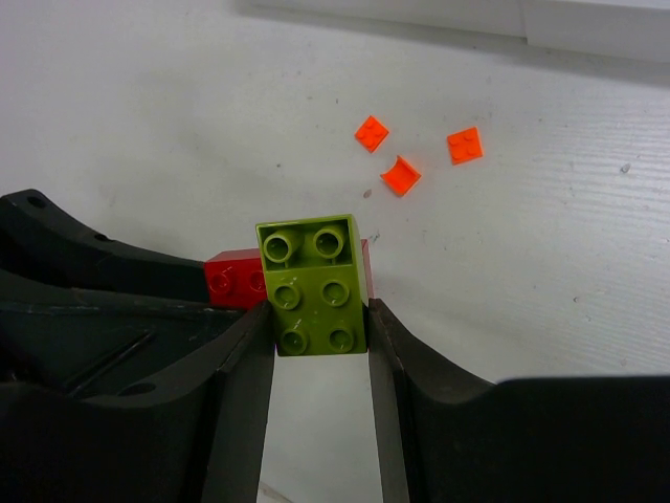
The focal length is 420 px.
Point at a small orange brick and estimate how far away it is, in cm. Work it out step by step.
Position in the image: (464, 144)
Edge pixels: (449, 150), (479, 142)
Span in pixels = sqrt((479 - 449)**2 + (150 - 142)**2) = 31 px
Actual span ~ 1.6 cm
Distance from the camera = focal length * actual span / span in pixels = 420 * 1.6 / 31 = 21.7 cm
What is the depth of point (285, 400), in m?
0.276
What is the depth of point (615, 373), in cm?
18.9
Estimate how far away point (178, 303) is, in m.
0.150
